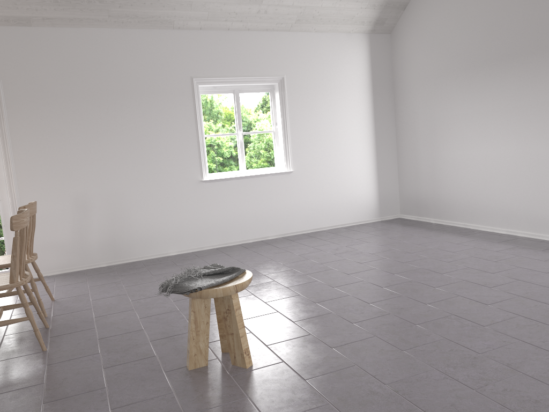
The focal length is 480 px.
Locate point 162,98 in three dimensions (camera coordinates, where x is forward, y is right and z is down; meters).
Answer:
(5.55, -1.31, -1.26)

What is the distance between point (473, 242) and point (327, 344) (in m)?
2.91

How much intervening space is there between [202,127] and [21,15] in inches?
86.0

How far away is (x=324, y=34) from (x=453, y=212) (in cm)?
288

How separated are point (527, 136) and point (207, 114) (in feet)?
12.0

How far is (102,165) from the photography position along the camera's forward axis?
17.5 feet

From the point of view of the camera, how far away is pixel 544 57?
4.68 meters

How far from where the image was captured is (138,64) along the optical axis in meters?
5.41

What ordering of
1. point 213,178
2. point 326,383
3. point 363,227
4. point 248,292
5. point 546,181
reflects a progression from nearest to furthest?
1. point 326,383
2. point 248,292
3. point 546,181
4. point 213,178
5. point 363,227

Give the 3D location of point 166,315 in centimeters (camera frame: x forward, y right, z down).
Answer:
(356, -81, 82)

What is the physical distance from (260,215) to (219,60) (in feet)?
6.53

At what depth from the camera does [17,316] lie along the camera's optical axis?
383cm

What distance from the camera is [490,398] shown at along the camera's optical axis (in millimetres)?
2087

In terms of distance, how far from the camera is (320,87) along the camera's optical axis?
6.36 meters

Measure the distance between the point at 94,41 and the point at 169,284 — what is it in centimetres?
374

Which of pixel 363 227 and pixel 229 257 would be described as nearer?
pixel 229 257

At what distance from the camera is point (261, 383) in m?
2.39

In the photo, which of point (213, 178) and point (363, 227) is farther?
point (363, 227)

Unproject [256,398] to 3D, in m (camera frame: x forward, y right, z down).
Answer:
(2.25, -0.09, 0.91)

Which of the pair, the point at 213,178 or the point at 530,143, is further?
the point at 213,178

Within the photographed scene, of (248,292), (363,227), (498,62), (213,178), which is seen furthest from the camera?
(363,227)

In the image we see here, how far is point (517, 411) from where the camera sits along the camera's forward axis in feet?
6.48

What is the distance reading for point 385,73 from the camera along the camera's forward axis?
676 centimetres
